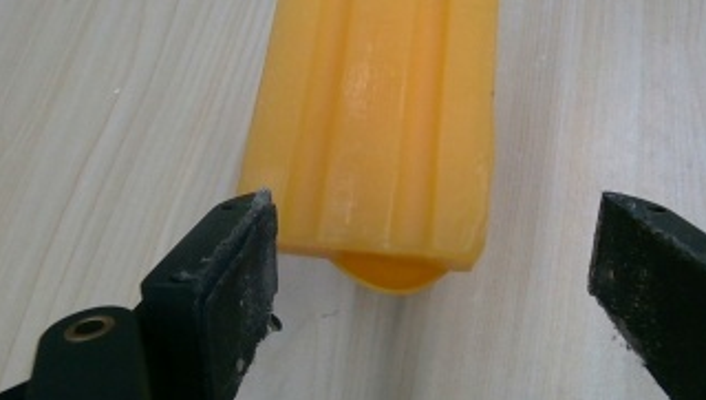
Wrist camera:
1. is the point at (610, 228) further away than 7 inches from cam
Answer yes or no.
No.
2. Say how far the point at (610, 228) is from the point at (678, 359).
Approx. 1.1 inches.
3. Let me know the depth of the point at (475, 85).
Approx. 5.3 inches.
4. What's the range from the camera to the point at (700, 45)?
Approx. 8.5 inches.
5. How far is the point at (402, 350) from me, looking through this camera?
Approx. 7.9 inches.
6. How far would I have to move to get from the point at (475, 85) to the point at (700, 45) in a straight line?
Approx. 6.3 inches.
